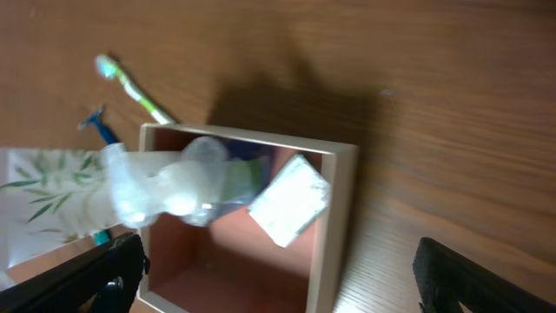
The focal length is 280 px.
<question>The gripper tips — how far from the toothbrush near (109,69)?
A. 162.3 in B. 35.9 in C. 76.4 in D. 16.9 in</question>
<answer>D</answer>
